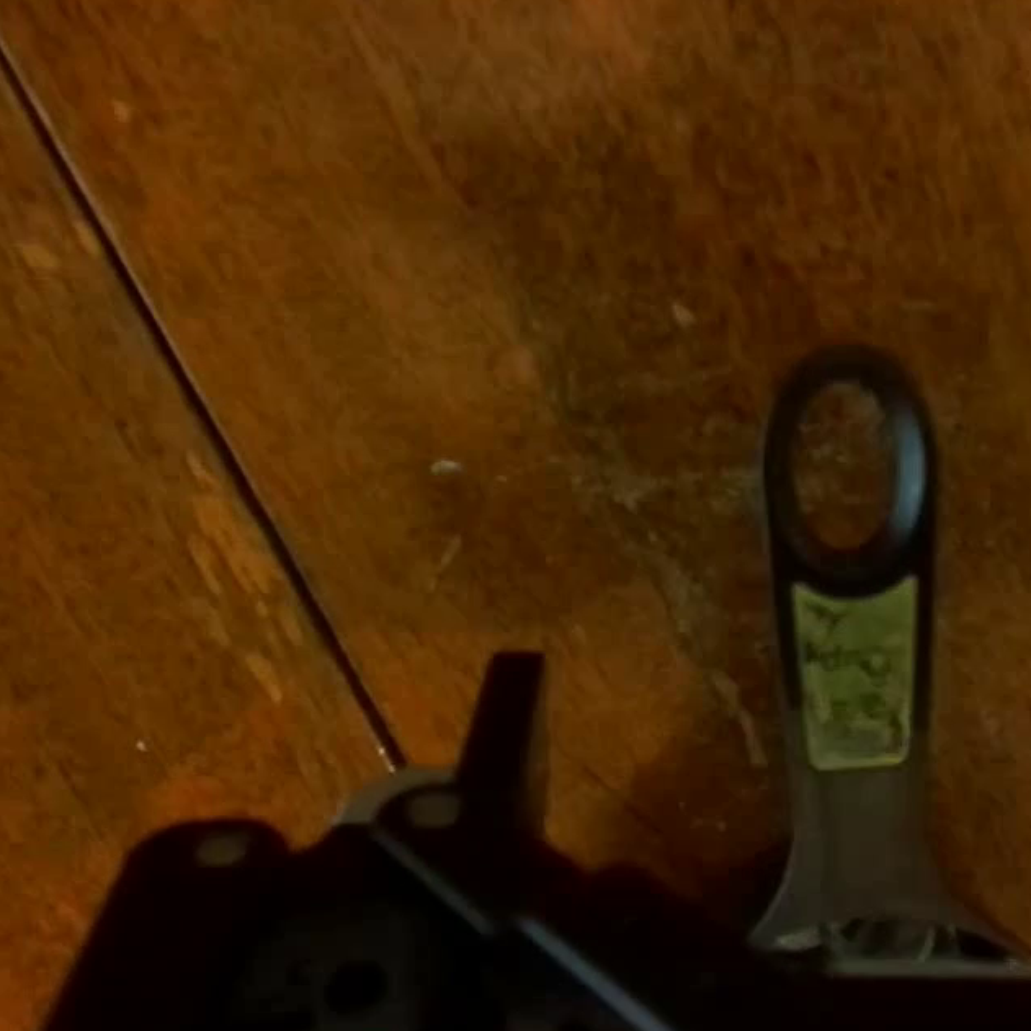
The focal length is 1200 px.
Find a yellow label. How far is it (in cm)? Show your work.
Location: (853, 629)
Endpoints: (854, 598), (863, 766)
Apparent size = sqrt((863 - 854)^2 + (766 - 598)^2) = 168 px
True size: about 2.4 cm
Depth = focal length * true size / apparent size = 1200 * 2.4 / 168 = 17.1 cm
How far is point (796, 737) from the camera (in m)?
0.167
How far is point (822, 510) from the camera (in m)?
0.195
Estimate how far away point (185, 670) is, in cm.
19.8
